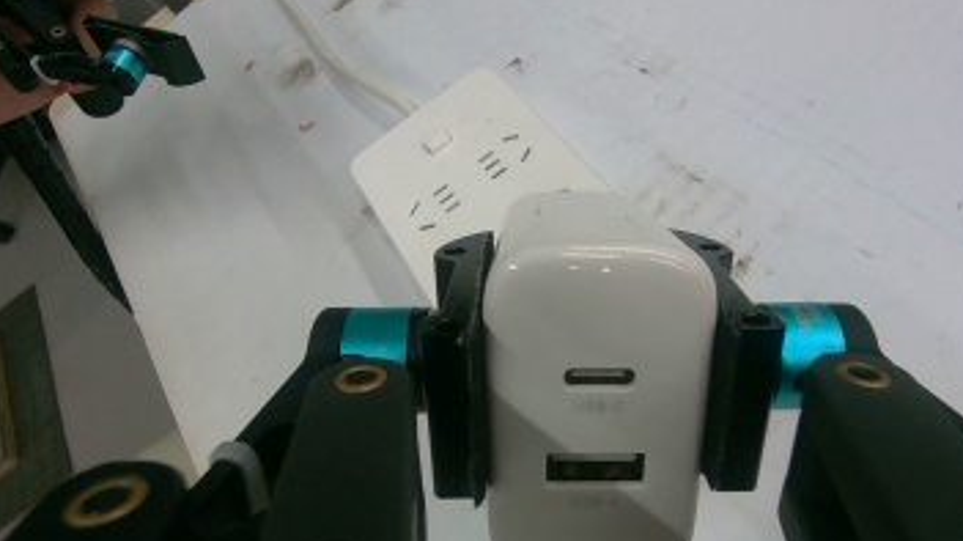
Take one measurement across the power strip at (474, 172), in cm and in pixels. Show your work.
Physical size ≈ 8.5 cm
Edges: (388, 228), (548, 126)
Apparent size = sqrt((548 - 388)^2 + (228 - 126)^2) = 190 px
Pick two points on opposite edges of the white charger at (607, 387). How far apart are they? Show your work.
Physical size ≈ 3.2 cm
Edges: (489, 387), (706, 387)
Apparent size = 706 - 489 = 217 px
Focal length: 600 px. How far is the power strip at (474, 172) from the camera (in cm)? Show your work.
Distance from the camera = focal length * physical size / apparent size = 600 * 8.5 / 190 = 26.8 cm
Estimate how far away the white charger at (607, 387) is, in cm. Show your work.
Distance from the camera = focal length * physical size / apparent size = 600 * 3.2 / 217 = 8.8 cm
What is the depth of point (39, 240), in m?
1.56
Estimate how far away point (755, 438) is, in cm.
8.8
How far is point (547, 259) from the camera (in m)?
0.08
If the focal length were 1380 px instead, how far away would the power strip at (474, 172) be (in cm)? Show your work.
Distance from the camera = focal length * physical size / apparent size = 1380 * 8.5 / 190 = 61.7 cm
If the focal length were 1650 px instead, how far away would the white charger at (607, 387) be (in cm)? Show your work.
Distance from the camera = focal length * physical size / apparent size = 1650 * 3.2 / 217 = 24.3 cm
